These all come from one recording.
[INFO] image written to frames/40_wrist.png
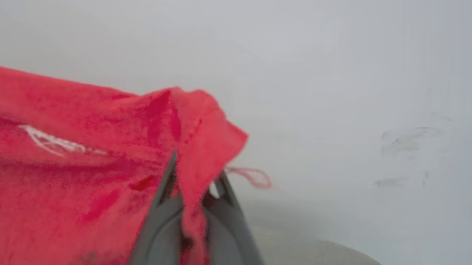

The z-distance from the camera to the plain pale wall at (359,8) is 415 mm.
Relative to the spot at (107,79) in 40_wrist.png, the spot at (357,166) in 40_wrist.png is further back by 97 mm.
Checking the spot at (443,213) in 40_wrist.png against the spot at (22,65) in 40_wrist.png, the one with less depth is the spot at (22,65) in 40_wrist.png.
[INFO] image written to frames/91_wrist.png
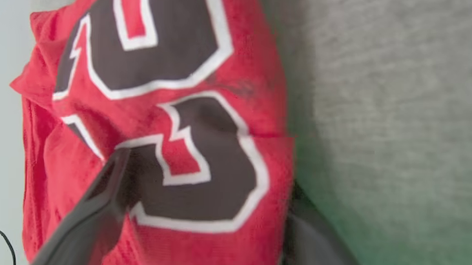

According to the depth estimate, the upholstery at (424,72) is 61 mm from the camera.
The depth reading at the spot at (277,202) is 77 mm.
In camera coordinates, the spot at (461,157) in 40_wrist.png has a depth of 553 mm.
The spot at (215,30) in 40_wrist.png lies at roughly 428 mm from the camera.
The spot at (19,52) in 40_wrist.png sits 440 mm from the camera.
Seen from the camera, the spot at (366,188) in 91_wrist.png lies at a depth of 77 mm.
